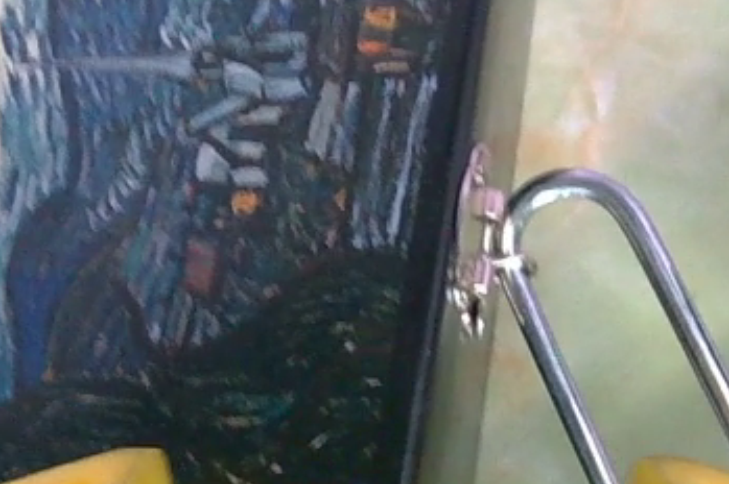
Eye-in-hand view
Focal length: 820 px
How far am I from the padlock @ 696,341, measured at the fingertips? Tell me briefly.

Roughly 3.5 inches.

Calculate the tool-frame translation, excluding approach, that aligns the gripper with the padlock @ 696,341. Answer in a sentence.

Go 2.3 inches to the right and 1.3 inches down.

